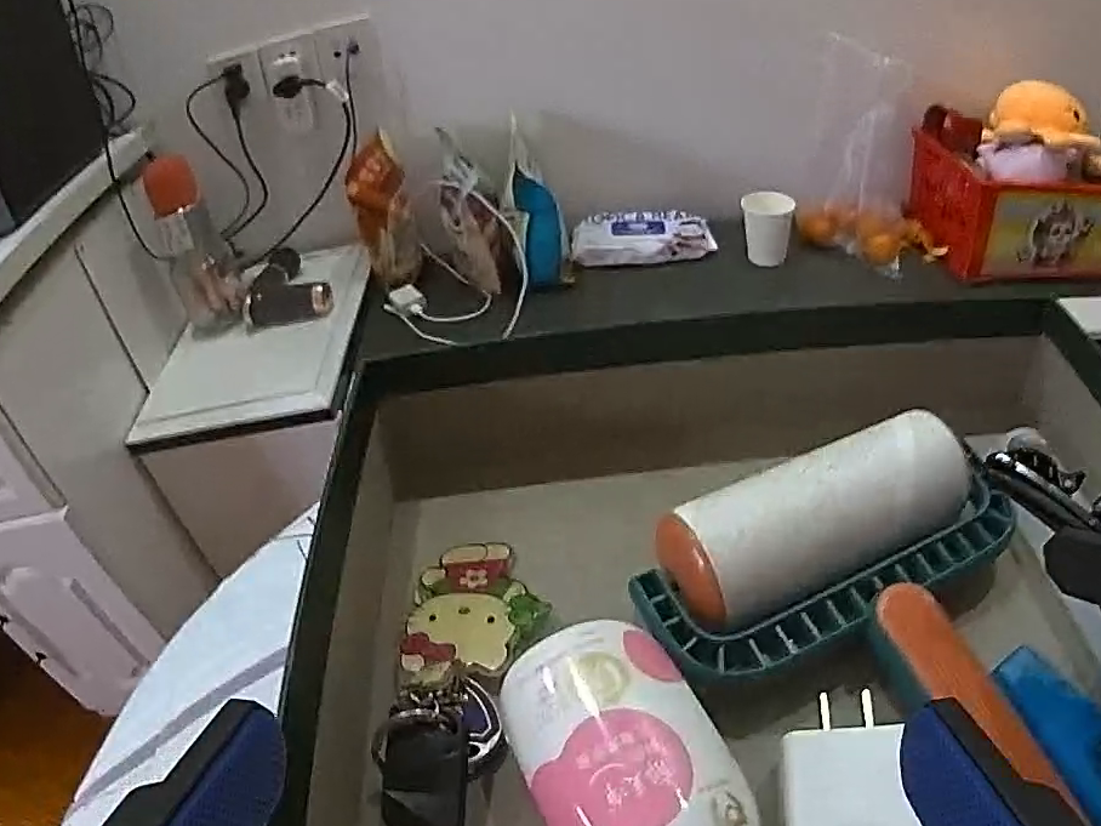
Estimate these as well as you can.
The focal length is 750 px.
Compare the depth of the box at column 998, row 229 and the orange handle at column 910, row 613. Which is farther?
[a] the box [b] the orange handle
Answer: a
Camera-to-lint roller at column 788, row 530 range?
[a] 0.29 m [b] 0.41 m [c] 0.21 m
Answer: c
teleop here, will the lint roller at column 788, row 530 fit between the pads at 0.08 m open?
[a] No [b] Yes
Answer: b
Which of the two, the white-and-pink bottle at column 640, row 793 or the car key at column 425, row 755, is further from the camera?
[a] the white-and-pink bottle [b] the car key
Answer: b
